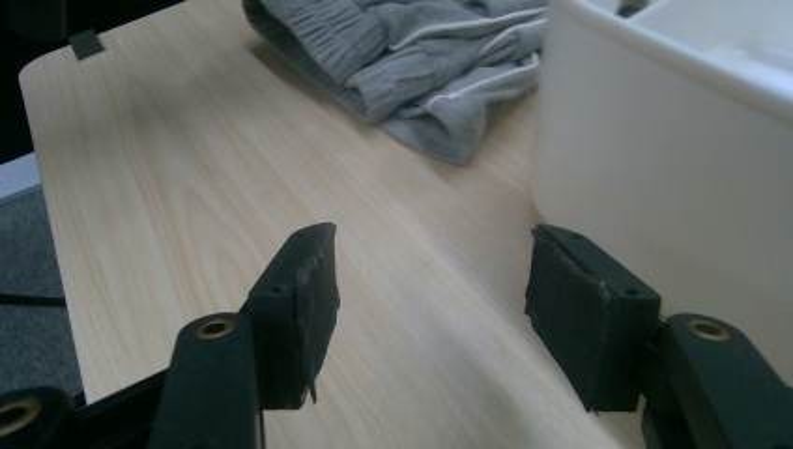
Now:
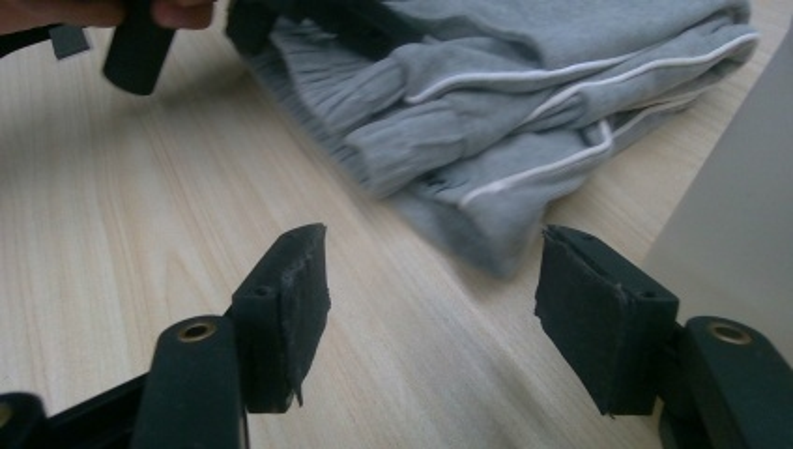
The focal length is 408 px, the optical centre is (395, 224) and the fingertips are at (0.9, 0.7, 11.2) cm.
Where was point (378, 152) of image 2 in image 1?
[370, 86]
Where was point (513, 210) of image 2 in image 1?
[463, 106]
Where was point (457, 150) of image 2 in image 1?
[429, 82]
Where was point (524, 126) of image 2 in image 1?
[477, 60]
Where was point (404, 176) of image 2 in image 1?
[392, 104]
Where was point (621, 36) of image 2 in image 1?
out of view
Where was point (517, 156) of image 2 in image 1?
[470, 80]
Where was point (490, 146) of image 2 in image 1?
[453, 78]
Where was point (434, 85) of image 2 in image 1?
[410, 35]
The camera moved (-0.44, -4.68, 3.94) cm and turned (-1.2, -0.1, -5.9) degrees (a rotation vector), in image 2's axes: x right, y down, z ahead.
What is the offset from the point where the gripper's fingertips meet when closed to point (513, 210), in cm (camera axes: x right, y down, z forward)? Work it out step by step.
In image 1: (463, 106)
Lens distortion: small
Without the rotation = (463, 106) rotated by (1.2, 0.1, 5.9) degrees = (476, 104)
Shift in y = 104 - 210 = -106 px
Pixels from centre = 104 - 224 = -120 px
Depth = (focal length × move down - pixels from centre × move ahead) / shift = (408 × (-4.68) - (-120) × 3.94) / (-106) = (-1909.44 - (-472.8)) / (-106) = -1436.64 / (-106) = 13.6 cm
Right of the camera = (x - centre x) × depth / focal length = (513 - 395) × 13.6 / 408 = 3.9 cm
Down from the camera = (y - centre y) × depth / focal length = (210 - 224) × 13.6 / 408 = -0.5 cm
Offset = (right, down, depth) - fingertips = (3.9, -0.5, 13.6) - (0.9, 0.7, 11.2) = (3.0, -1.2, 2.4) cm
Would closing now pinch that exact spot? no
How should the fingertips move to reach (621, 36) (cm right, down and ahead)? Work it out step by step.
In image 1: out of view, so can't triangulate
Estimated depth ≈ 16.0 cm
Right of the camera ≈ 9.0 cm
Down from the camera ≈ -7.5 cm
Offset = (right, down, depth) - fingertips = (9.0, -7.5, 16.0) - (0.9, 0.7, 11.2) = (8.1, -8.2, 4.8) cm
Would closing now pinch that exact spot? no
